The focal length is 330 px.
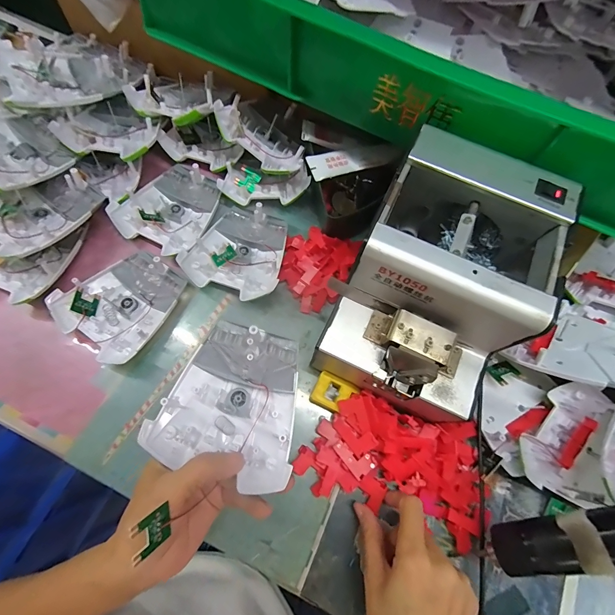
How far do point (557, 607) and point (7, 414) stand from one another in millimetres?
502

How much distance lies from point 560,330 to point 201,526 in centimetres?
35.1

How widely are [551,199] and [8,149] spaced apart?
477mm

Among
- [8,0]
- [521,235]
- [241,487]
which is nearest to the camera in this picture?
[241,487]

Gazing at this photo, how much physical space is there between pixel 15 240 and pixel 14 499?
377 mm

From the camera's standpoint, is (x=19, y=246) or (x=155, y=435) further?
(x=19, y=246)

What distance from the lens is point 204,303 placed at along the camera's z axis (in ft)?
1.123

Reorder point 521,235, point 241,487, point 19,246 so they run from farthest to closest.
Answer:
point 19,246, point 521,235, point 241,487

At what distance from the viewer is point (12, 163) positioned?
329mm

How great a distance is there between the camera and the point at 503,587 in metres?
0.271

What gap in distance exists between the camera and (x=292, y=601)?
35.5cm

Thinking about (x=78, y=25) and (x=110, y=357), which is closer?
(x=110, y=357)

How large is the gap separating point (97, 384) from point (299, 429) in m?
0.197

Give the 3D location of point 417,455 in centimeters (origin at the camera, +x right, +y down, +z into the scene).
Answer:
(9.3, 12.5, 27.7)

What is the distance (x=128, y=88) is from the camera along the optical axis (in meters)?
0.353

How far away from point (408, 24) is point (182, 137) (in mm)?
261

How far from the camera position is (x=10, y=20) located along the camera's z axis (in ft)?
1.478

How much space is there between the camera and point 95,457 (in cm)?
28.6

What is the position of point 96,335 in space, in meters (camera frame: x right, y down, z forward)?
(-0.199, 0.026, 0.307)

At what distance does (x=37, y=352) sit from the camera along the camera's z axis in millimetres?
317

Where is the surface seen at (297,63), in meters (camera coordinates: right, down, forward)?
(-0.009, -0.204, 0.278)

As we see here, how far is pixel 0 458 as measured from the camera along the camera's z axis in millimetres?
375

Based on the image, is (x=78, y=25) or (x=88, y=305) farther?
(x=78, y=25)
